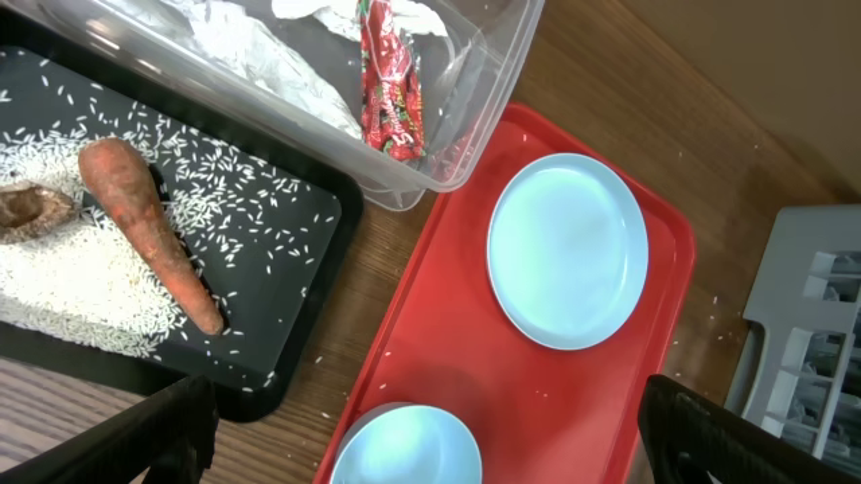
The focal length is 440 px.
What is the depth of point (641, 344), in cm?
46.5
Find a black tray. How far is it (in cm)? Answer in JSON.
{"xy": [139, 375], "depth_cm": 29.4}
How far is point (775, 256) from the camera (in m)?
0.528
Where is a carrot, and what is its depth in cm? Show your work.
Location: (115, 172)
Edges: (93, 143), (222, 323)
Apparent size = √((222 - 93)² + (323 - 143)²) = 221 px
Actual size ≈ 14.1 cm
Depth = focal length × actual size / apparent size = 440 × 14.1 / 221 = 28.1 cm
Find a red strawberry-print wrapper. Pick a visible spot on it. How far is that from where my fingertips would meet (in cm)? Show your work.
Where the fingertips would meet: at (426, 398), depth ≈ 9.5 cm
Red strawberry-print wrapper: at (393, 129), depth ≈ 35.8 cm
Forward = object depth - fingertip depth = 35.8 - 9.5 = 26.3 cm
Right of the fingertips ≈ -3.0 cm
Down from the fingertips ≈ -12.7 cm
Total distance = √(forward² + right² + down²) = √(26.3² + (-3.0)² + (-12.7)²) = 29.4 cm
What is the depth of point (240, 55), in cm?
31.6
